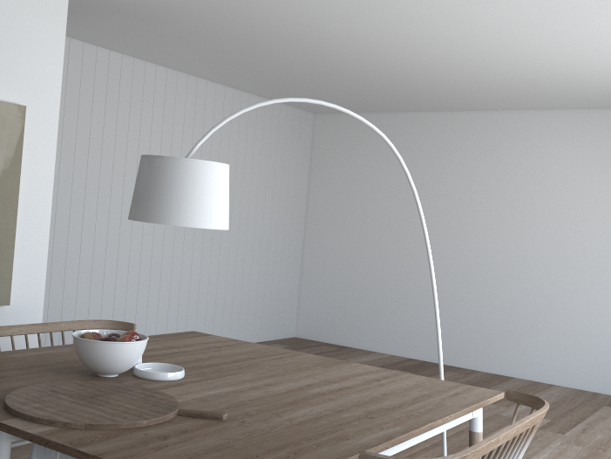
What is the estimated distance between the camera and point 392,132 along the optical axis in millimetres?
9192

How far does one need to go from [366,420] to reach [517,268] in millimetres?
5916

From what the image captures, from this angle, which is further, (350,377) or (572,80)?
(572,80)

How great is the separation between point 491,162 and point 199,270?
3.38 meters

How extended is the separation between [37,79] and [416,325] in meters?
5.54

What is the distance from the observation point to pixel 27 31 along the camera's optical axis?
15.2 feet

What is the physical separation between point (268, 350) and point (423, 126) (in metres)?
5.43

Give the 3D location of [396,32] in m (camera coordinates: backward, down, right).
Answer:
(-5.52, -1.40, 0.64)

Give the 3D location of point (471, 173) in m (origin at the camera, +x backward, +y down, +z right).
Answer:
(-8.67, -0.62, 1.83)

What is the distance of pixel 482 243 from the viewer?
8573 mm

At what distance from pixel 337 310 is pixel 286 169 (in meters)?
1.83

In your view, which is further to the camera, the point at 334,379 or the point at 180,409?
the point at 334,379

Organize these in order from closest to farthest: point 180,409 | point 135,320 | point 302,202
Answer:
point 180,409, point 135,320, point 302,202

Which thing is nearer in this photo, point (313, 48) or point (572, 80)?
point (313, 48)

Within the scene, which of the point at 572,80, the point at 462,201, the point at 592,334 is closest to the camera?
the point at 572,80

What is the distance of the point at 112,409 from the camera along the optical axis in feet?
8.34

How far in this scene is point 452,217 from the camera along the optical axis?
876 centimetres

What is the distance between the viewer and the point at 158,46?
21.4 feet

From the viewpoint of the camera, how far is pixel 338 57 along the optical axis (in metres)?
6.44

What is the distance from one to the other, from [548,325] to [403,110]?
113 inches

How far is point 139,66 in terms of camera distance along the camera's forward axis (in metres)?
7.11

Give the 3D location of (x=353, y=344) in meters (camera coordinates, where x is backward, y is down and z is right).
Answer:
(-9.36, 1.38, 0.58)

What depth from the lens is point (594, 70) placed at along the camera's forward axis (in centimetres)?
628
